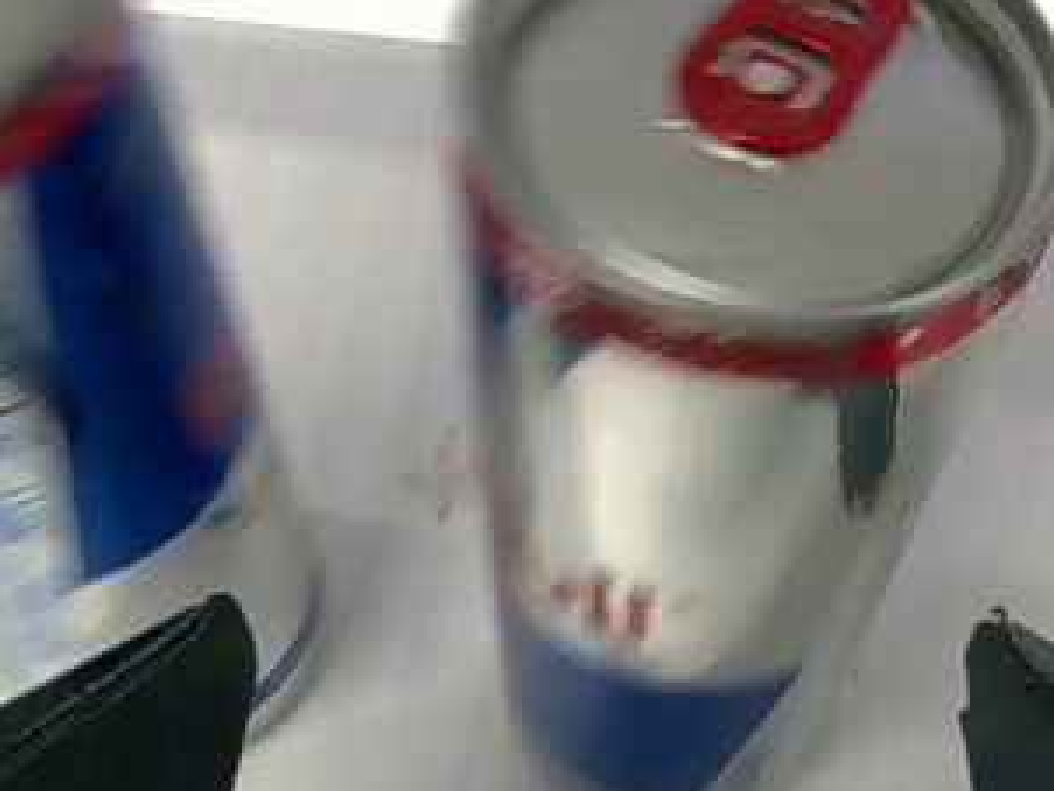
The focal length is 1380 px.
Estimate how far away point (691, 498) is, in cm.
12.6
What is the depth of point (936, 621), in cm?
23.6
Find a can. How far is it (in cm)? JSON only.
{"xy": [768, 113], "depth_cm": 11.3}
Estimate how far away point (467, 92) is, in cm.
11.4
